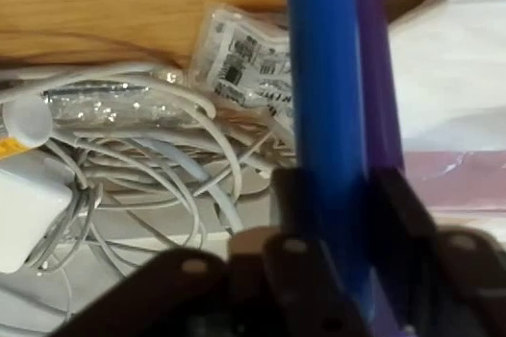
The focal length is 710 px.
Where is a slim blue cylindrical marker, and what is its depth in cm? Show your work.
Position in the image: (327, 97)
Edges: (295, 138), (363, 134)
Apparent size = √((363 - 295)² + (138 - 134)²) = 68 px
Real size ≈ 1.6 cm
Distance = focal length · real size / apparent size = 710 · 1.6 / 68 = 16.7 cm
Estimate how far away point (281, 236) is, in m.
0.13
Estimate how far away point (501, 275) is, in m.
0.11
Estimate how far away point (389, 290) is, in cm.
14.5
